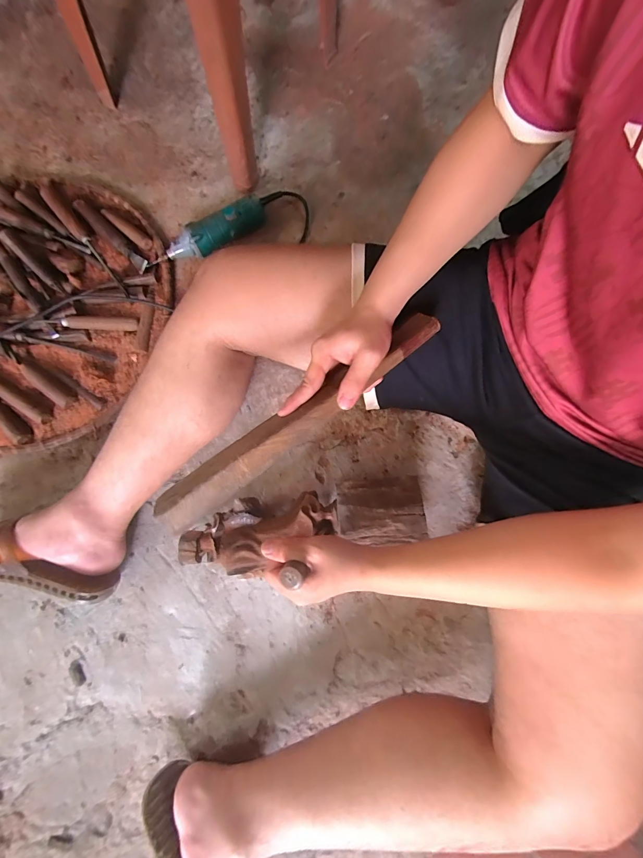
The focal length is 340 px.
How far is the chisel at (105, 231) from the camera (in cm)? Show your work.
Endpoints: (74, 200), (146, 266)
True size ≈ 17.3 cm
Size in the image = √((146 - 74)² + (266 - 200)²) = 98 px
Distance = focal length · true size / size in the image = 340 · 17.3 / 98 = 60.0 cm
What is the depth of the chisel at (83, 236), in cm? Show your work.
Endpoints: (42, 182), (127, 296)
True size ≈ 24.8 cm
Size in the image = √((127 - 42)² + (296 - 182)²) = 142 px
Distance = focal length · true size / size in the image = 340 · 24.8 / 142 = 59.4 cm
